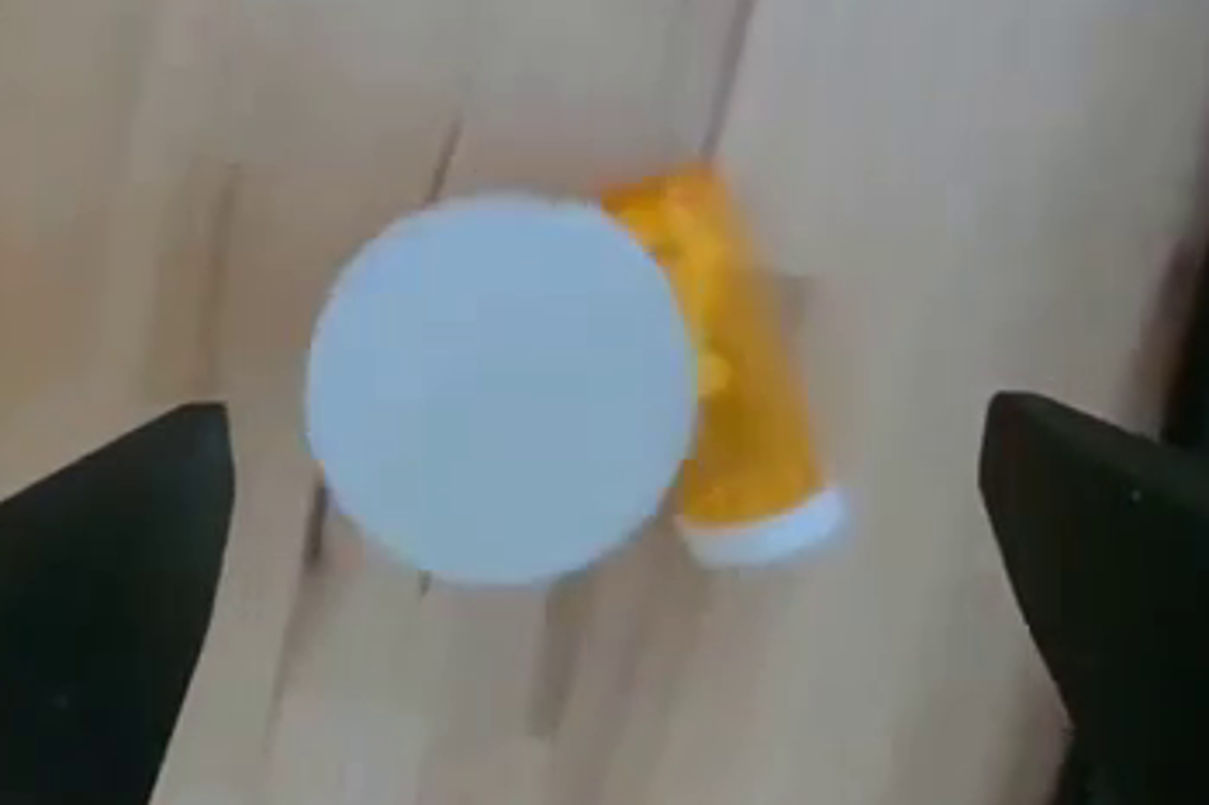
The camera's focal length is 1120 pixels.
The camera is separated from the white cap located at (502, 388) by 12.2 cm.
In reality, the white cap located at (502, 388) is 4.3 cm wide.
